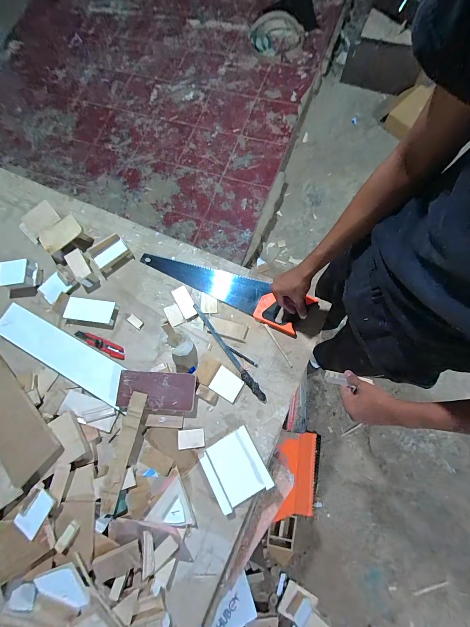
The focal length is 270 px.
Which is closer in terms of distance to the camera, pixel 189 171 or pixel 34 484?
pixel 34 484

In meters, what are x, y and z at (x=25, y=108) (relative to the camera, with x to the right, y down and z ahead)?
(-1.369, -1.339, 1.737)

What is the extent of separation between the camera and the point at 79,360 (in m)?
0.733

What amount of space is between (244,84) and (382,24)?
794mm

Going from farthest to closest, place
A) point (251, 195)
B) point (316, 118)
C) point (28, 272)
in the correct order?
point (316, 118), point (251, 195), point (28, 272)

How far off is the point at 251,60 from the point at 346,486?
2541 mm

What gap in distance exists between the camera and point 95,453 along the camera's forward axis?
67.2 cm

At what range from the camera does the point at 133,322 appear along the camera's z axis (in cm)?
75.9

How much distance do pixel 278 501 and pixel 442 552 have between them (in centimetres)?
104.9

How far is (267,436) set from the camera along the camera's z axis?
66.0 centimetres

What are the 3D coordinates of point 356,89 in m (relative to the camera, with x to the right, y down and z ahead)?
(0.794, -1.465, 1.733)

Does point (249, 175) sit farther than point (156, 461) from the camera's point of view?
Yes

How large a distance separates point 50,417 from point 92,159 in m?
1.550

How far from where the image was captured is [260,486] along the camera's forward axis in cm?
62.6

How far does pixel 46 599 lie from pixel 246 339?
70.2 centimetres

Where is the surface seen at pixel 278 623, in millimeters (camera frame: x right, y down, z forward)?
(180, 1270, 1087)

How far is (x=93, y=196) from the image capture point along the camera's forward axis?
1.547 metres

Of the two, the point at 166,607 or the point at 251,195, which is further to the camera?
the point at 251,195

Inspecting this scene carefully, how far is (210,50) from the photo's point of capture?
5.858 feet

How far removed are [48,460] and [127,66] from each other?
7.706ft

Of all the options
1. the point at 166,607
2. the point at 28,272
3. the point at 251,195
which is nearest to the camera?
the point at 166,607

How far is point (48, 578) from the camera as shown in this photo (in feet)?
1.843

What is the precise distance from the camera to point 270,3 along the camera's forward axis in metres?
1.828
